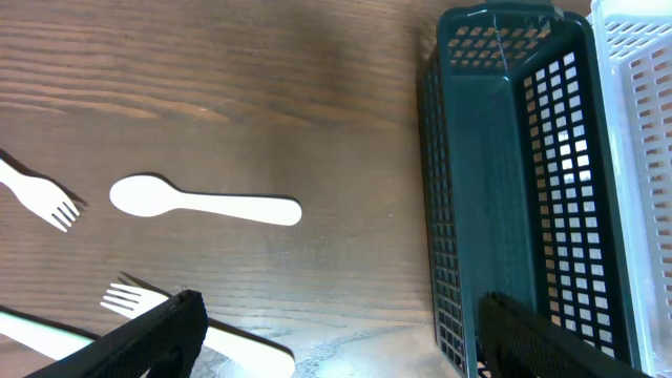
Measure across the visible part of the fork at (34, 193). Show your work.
Real size ~ 2.6 cm
Endpoints: (26, 206), (45, 179)
Apparent size = sqrt((45 - 26)**2 + (206 - 179)**2) = 33 px
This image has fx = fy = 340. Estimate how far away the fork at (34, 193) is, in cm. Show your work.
Depth = focal length * real size / apparent size = 340 * 2.6 / 33 = 26.8 cm
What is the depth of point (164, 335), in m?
0.08
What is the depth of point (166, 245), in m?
0.29
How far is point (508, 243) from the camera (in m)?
0.32
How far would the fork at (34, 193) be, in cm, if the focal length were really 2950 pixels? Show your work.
Depth = focal length * real size / apparent size = 2950 * 2.6 / 33 = 232.4 cm
